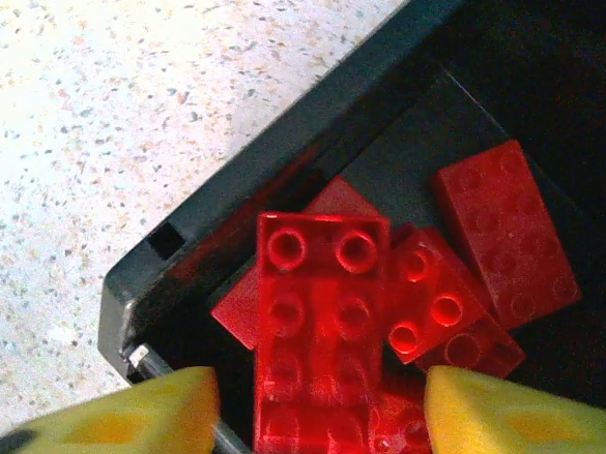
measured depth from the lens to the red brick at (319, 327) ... 10 centimetres
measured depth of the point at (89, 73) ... 18 centimetres
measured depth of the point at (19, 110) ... 18 centimetres
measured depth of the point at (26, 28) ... 18 centimetres
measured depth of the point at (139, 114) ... 18 centimetres
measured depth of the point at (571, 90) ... 12 centimetres
